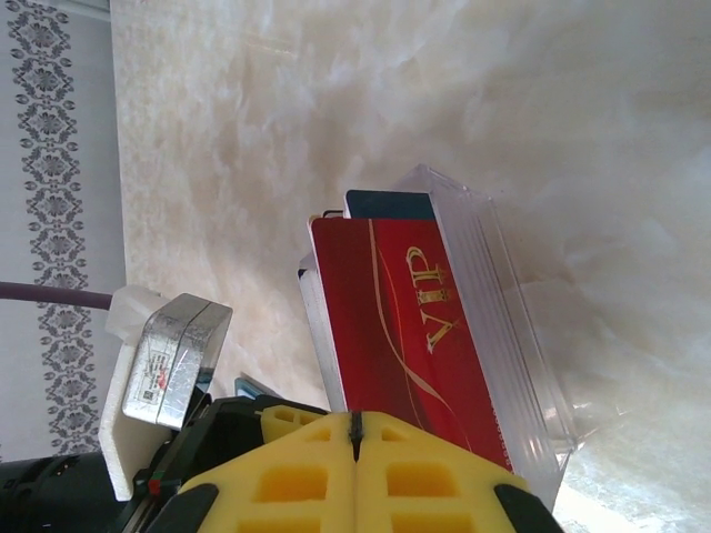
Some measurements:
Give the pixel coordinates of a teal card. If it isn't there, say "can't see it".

389,204

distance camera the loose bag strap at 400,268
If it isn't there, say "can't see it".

can't see it

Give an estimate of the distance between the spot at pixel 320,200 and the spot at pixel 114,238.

58.7 centimeters

